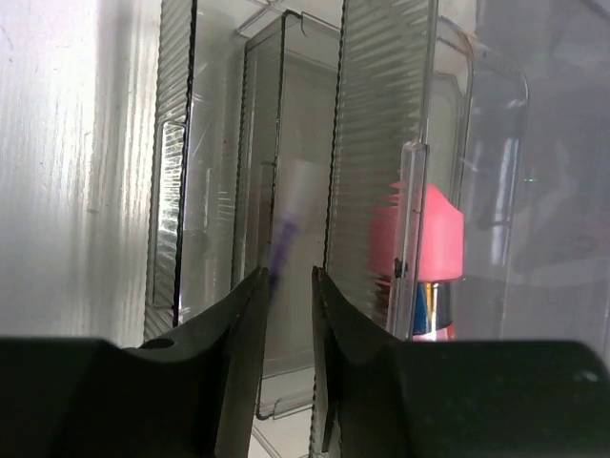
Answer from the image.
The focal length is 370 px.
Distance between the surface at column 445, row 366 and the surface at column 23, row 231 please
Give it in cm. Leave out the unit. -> 22.9
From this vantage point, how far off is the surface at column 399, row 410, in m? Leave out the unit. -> 0.036
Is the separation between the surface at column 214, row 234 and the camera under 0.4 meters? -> yes
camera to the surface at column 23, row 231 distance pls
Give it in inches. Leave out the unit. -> 7.7
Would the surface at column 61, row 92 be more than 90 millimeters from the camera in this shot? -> yes
